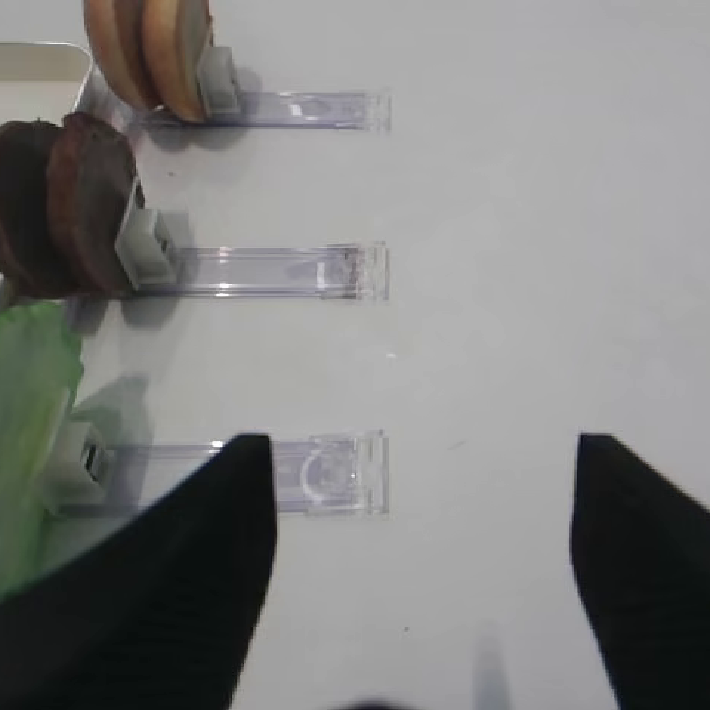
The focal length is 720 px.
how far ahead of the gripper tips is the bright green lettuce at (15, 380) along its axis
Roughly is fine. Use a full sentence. The fingertips would come level with the bright green lettuce after a forward move of 146 mm.
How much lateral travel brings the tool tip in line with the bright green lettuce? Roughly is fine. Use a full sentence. Taken left-right from the claw, the bright green lettuce is located 154 mm left.
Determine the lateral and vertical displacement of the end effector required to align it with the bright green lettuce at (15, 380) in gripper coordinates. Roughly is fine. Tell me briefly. It's 154 mm left and 50 mm down.
